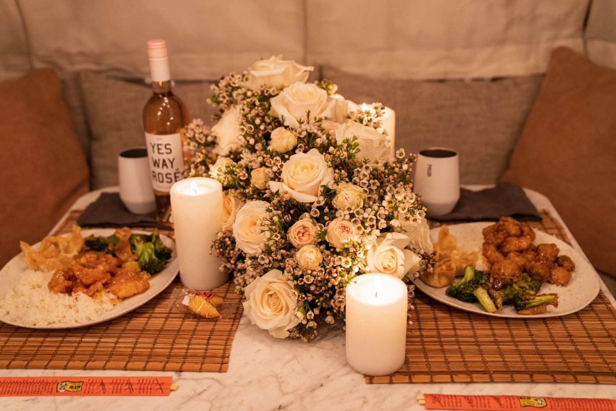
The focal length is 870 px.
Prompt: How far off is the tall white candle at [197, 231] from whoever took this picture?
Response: 122 cm

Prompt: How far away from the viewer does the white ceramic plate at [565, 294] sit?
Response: 120 cm

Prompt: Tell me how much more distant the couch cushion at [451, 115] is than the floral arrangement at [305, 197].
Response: 71 cm

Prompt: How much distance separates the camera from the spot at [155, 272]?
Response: 128 cm

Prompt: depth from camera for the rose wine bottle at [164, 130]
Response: 138 cm

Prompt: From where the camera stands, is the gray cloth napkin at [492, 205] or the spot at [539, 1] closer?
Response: The gray cloth napkin at [492, 205]

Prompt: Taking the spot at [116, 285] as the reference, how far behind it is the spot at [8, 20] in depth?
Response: 69 cm

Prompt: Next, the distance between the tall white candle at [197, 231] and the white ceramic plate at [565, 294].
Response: 52 cm

